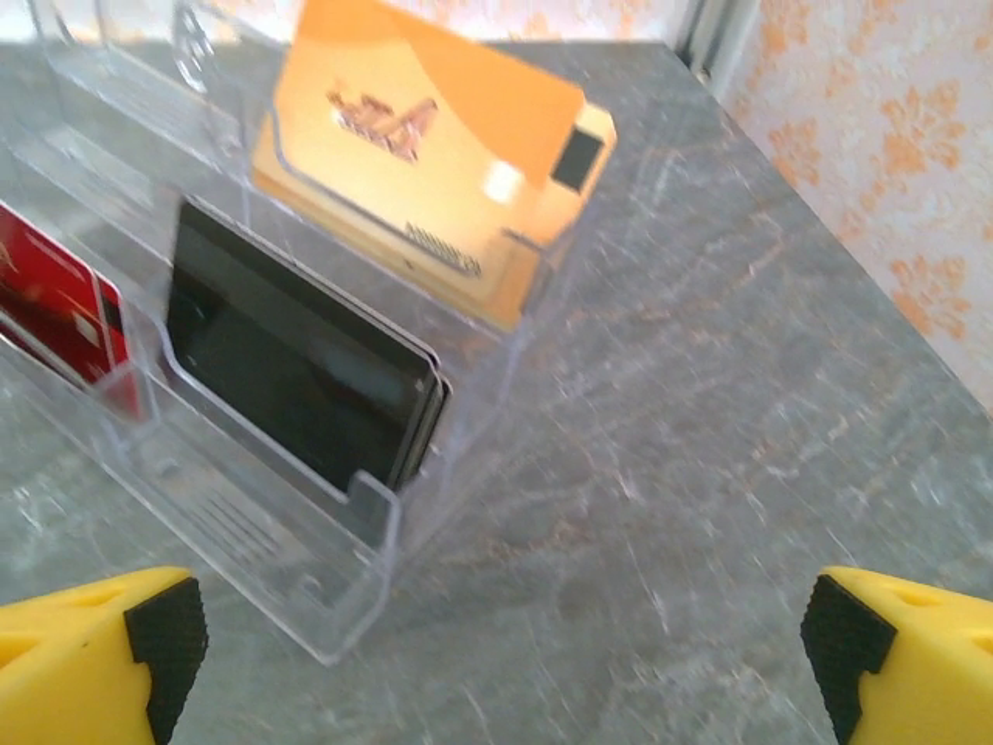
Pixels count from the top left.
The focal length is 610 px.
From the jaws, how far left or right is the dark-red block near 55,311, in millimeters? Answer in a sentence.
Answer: To line the gripper up with the dark-red block near 55,311, it needs to move 142 millimeters left.
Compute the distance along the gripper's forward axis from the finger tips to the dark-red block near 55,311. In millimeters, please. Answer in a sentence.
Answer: The approach-axis offset between the TCP and the dark-red block near 55,311 is 110 millimeters.
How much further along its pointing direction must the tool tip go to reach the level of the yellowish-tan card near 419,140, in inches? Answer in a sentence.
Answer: In the pointing direction, the distance still to close between the jaws and the yellowish-tan card near 419,140 is 3.7 inches.
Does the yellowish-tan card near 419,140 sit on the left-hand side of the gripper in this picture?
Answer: yes
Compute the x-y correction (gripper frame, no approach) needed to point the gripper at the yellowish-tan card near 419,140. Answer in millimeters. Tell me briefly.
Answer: Move the gripper 21 millimeters left and 57 millimeters up.
